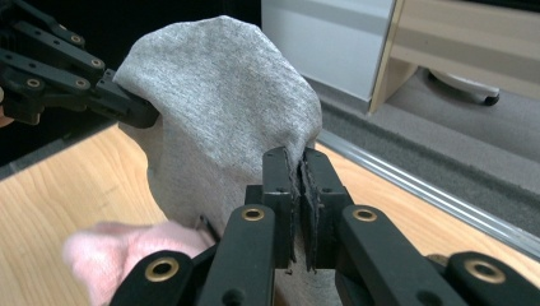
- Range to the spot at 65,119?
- 52.0 inches.
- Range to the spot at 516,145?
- 48.8 inches.
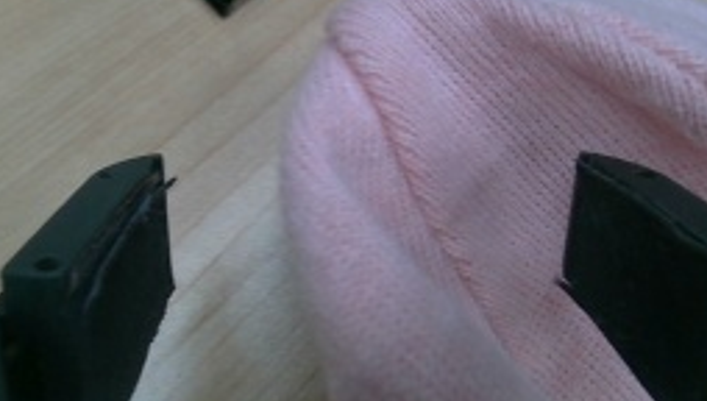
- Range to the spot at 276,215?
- 5.7 inches.
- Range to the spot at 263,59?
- 6.2 inches.
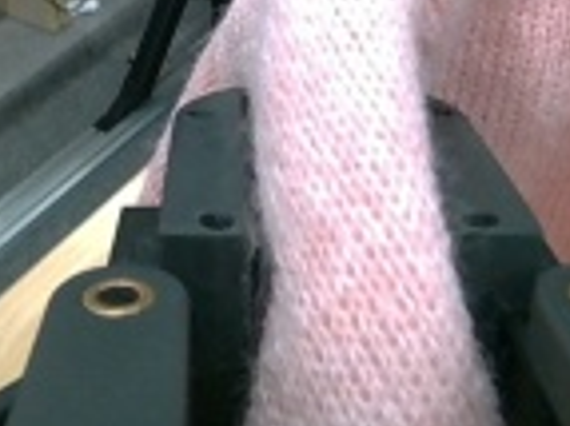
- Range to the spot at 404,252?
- 3.1 inches.
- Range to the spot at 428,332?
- 3.0 inches.
